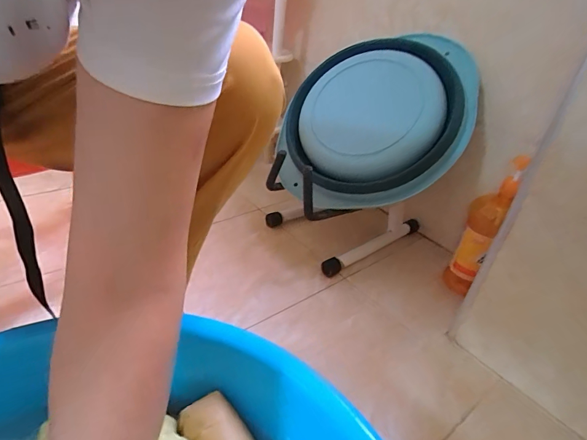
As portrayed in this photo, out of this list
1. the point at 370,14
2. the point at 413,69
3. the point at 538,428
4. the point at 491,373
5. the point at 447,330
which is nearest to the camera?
the point at 538,428

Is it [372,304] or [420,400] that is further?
[372,304]

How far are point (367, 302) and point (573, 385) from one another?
31.9cm

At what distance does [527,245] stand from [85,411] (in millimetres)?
582

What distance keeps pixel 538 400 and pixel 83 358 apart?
614mm

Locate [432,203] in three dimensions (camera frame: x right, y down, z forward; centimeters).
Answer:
(32.0, -3.9, 86.8)

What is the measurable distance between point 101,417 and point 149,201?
0.141 m

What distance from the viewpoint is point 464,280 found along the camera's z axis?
726mm

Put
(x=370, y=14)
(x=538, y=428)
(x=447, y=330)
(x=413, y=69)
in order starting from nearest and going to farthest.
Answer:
(x=538, y=428) → (x=447, y=330) → (x=413, y=69) → (x=370, y=14)

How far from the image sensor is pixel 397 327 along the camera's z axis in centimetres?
65.8

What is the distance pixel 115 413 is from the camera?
238mm

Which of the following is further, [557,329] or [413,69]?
[413,69]

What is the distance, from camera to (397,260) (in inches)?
31.95

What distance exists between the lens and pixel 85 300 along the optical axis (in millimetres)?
234

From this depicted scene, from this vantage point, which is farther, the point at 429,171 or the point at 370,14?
the point at 370,14

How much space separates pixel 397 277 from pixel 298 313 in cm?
23.4

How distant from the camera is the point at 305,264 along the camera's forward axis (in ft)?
2.555

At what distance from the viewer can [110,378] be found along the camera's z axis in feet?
0.779

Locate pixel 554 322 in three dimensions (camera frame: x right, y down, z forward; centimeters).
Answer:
(36.8, 14.5, 53.0)

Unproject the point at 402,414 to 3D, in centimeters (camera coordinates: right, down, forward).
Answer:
(15.0, 26.7, 51.7)

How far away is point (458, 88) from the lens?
0.660 m

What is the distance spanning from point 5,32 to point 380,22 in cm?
78.5

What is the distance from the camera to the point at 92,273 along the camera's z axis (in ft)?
0.750
